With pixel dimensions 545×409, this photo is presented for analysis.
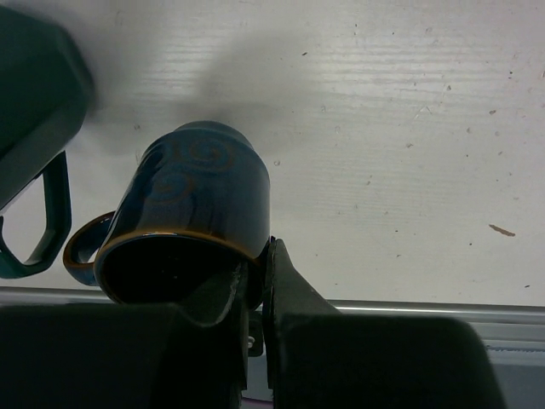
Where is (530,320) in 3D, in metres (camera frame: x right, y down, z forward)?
(0.248, 0.111, 0.322)

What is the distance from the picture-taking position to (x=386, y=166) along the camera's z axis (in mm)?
224

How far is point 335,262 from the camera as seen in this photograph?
0.283 m

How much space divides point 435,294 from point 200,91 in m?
0.266

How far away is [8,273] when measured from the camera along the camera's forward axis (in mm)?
150

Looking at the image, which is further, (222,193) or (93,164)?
(93,164)

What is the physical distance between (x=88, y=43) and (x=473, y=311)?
37.5 centimetres

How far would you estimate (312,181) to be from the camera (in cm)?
23.4

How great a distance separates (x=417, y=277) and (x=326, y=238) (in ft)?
0.314

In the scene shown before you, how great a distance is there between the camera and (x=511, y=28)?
17.1cm

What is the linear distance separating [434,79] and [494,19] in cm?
3.7

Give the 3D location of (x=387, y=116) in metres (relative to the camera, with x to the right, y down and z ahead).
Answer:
(0.067, -0.056, 0.203)

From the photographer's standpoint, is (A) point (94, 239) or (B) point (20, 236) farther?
(B) point (20, 236)

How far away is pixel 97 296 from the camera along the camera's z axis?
324 millimetres

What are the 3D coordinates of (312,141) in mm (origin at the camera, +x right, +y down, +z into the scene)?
(23, -43, 215)

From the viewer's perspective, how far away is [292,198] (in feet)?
0.798

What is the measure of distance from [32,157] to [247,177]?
0.095m

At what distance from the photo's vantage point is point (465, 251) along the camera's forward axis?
0.270 metres

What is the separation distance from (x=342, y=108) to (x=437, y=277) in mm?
182

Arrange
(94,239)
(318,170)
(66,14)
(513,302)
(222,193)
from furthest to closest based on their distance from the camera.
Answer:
(513,302)
(318,170)
(66,14)
(94,239)
(222,193)

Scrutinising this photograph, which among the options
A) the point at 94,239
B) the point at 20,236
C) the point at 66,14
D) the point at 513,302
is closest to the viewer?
the point at 94,239

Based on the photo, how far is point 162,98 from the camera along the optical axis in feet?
0.657

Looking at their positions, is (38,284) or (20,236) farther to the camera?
(38,284)
